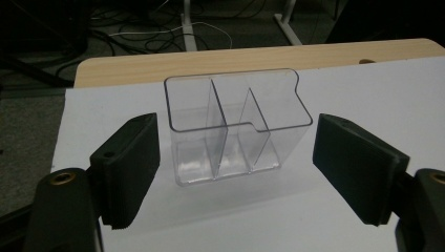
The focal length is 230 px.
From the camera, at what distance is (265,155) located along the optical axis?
0.24 meters

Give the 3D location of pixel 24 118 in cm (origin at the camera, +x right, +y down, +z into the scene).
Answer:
(-90.7, -3.7, 103.4)

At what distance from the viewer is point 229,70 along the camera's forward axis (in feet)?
1.32

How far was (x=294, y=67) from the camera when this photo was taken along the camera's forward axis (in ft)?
1.40

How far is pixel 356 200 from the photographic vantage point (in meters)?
0.09

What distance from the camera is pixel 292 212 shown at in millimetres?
242

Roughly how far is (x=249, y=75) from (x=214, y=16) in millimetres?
1662

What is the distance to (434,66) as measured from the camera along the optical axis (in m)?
0.44

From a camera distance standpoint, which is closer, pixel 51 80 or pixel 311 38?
pixel 51 80

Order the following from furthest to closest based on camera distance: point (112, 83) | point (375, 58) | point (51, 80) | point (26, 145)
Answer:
point (51, 80)
point (26, 145)
point (375, 58)
point (112, 83)

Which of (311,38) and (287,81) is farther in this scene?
(311,38)

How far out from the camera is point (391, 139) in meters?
0.32

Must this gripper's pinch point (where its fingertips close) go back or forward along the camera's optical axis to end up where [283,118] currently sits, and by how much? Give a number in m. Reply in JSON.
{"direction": "forward", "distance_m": 0.138}

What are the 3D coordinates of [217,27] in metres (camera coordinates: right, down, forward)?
(-0.035, -0.697, 1.610)

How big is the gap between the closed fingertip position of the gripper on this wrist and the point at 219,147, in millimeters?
95

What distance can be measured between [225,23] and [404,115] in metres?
1.52

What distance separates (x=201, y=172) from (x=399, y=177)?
205 millimetres

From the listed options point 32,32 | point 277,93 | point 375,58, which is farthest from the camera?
point 32,32

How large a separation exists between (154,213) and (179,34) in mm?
1479

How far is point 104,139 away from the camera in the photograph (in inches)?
10.66

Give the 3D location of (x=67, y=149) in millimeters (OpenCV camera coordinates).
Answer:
(-177, 27, 258)

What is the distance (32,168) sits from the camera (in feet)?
2.95

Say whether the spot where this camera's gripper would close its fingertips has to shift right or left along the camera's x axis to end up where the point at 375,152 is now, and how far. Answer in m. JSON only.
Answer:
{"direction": "right", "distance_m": 0.042}

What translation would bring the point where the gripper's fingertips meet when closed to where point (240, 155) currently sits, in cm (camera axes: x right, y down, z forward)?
(0.8, 2.8, 11.8)

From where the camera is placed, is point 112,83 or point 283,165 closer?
point 283,165

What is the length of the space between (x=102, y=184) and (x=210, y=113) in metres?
0.17

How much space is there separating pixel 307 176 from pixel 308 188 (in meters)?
0.01
